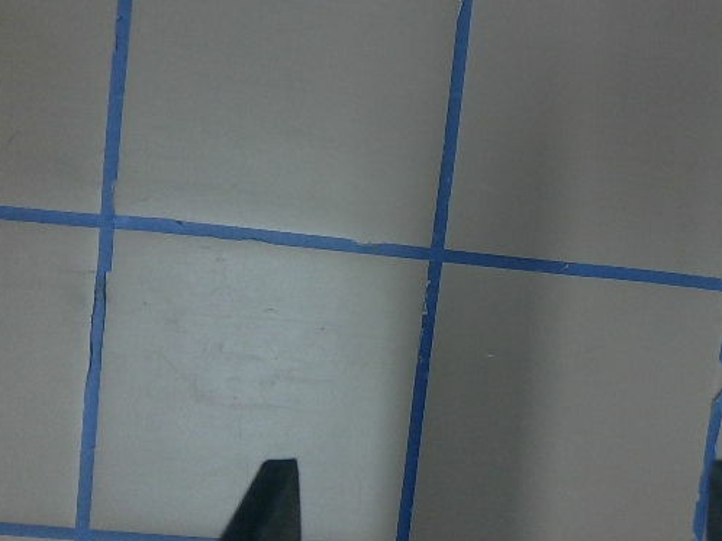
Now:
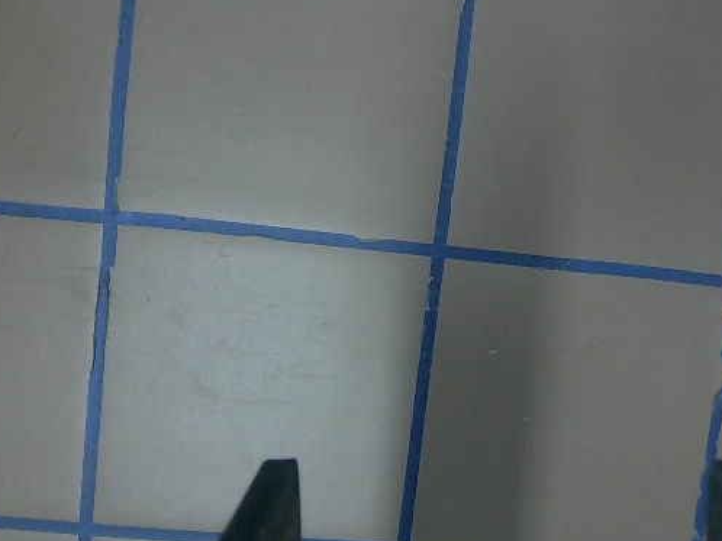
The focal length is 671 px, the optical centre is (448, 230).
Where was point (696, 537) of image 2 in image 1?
[695, 540]
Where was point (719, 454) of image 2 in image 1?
[718, 456]
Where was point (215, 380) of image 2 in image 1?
[212, 385]
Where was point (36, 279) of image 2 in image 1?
[33, 283]
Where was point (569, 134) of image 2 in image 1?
[566, 137]
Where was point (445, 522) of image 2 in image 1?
[444, 527]
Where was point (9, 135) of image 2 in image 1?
[5, 139]
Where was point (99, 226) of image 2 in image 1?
[95, 231]
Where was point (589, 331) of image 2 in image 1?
[587, 335]
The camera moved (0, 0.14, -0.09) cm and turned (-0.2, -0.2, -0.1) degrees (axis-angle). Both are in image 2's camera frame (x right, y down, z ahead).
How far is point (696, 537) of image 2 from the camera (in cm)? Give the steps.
In image 1: (695, 540)
Lens distortion: small
With the camera's turn undone = (695, 540) rotated by (0.2, 0.2, 0.1) degrees = (697, 538)
Shift in x = 697 - 696 = 1 px, too small to triangulate
Depth by eye: about 55.0 cm
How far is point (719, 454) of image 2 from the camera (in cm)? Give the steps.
In image 1: (718, 456)
Lens distortion: small
With the camera's turn undone = (718, 456) rotated by (0.2, 0.2, 0.1) degrees = (720, 454)
Shift in x = 720 - 719 = 1 px, too small to triangulate
Depth by eye: about 54.6 cm
